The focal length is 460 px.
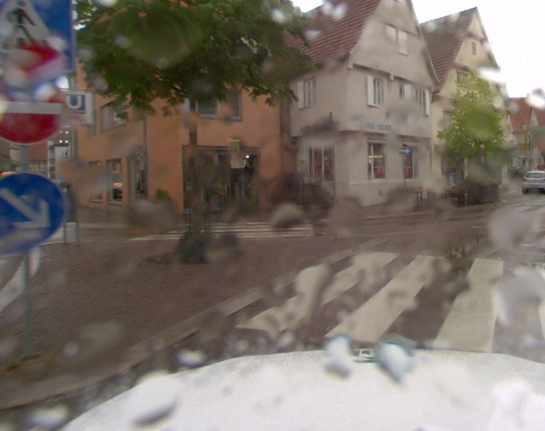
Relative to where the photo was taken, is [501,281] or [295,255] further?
[295,255]

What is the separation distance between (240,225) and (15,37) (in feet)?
40.5

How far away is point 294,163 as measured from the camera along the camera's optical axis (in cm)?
2391

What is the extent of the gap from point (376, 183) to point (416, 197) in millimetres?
2400

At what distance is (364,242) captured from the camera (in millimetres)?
10195

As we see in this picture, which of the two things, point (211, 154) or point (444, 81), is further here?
point (444, 81)

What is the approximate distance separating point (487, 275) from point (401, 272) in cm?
133

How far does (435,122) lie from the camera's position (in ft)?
84.0

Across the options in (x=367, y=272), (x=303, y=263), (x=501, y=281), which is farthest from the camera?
(x=303, y=263)

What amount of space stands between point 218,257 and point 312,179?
48.1ft

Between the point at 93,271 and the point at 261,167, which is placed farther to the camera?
the point at 261,167

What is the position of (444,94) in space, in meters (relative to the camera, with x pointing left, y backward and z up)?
(-10.37, -25.75, 7.16)

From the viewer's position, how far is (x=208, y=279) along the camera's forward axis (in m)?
7.07

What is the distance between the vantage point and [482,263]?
7.53m

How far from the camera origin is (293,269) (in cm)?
745

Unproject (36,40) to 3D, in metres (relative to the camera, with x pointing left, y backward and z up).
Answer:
(1.87, -4.13, 1.43)

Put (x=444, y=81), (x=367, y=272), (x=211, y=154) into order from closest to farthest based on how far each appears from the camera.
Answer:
1. (x=367, y=272)
2. (x=211, y=154)
3. (x=444, y=81)

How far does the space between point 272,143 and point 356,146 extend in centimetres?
428

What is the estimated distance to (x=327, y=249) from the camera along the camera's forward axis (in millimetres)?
9333

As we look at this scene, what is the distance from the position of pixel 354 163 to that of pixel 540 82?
1241 centimetres

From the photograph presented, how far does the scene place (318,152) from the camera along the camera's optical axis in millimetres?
23232

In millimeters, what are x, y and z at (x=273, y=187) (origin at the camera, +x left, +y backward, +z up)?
(-236, -22858, 1372)

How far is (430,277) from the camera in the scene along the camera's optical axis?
22.0ft
